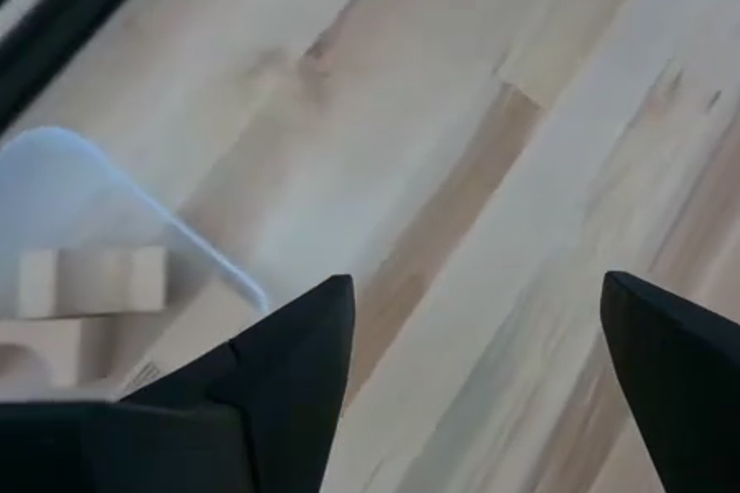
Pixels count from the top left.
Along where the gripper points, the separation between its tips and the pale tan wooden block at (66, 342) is 0.103 m.
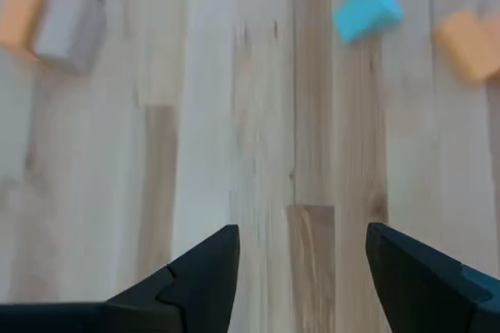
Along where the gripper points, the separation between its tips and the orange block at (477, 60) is 0.193 m.
